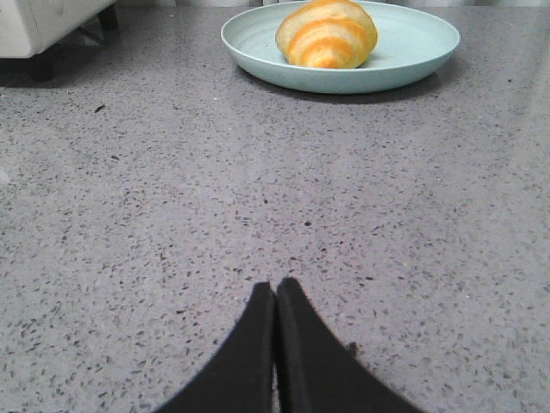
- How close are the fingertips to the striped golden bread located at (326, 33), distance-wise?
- about 10.3 in
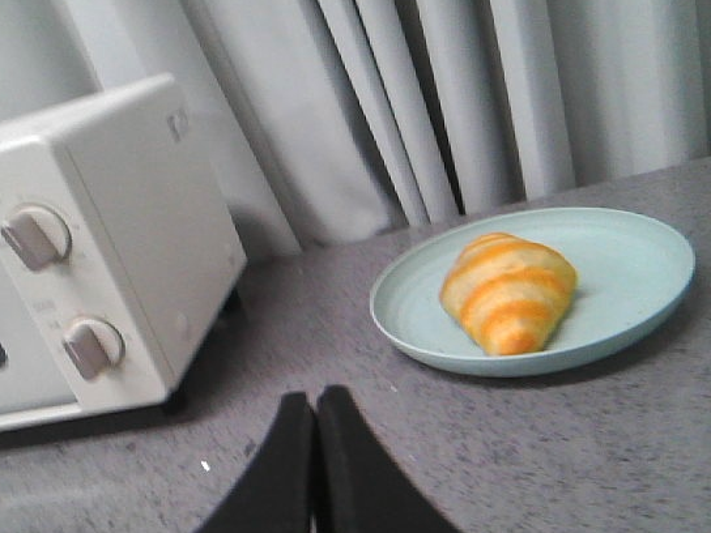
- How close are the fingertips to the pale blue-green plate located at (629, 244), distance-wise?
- about 15.3 in
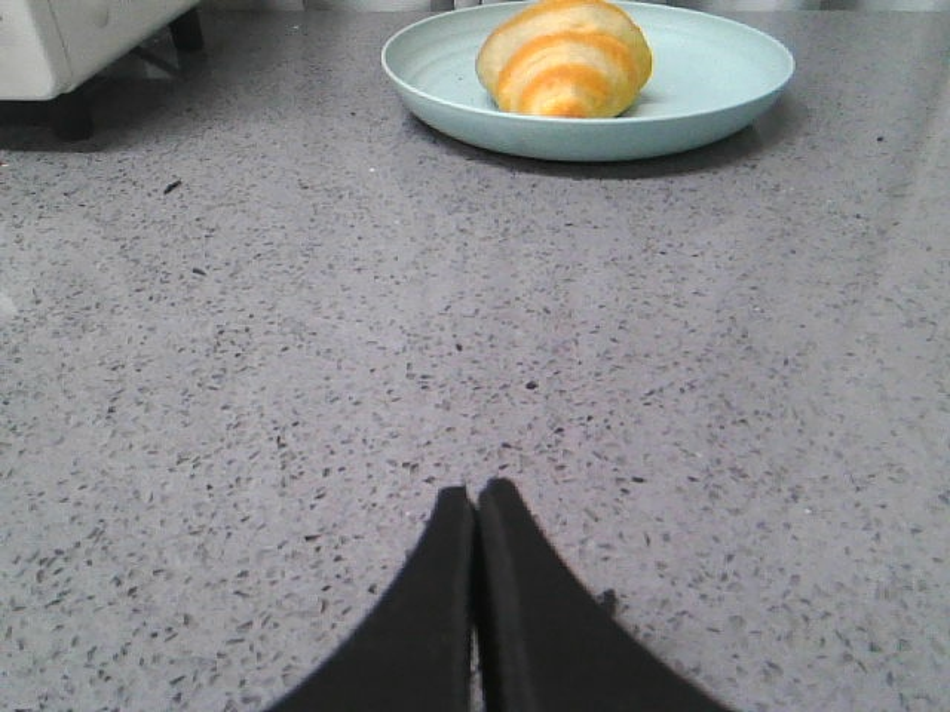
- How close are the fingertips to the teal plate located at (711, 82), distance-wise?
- about 13.4 in
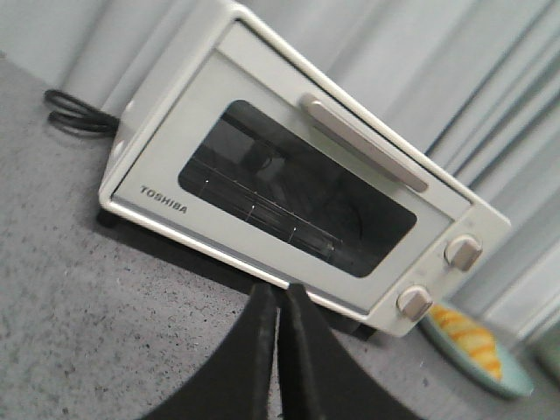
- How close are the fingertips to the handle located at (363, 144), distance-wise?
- about 9.6 in
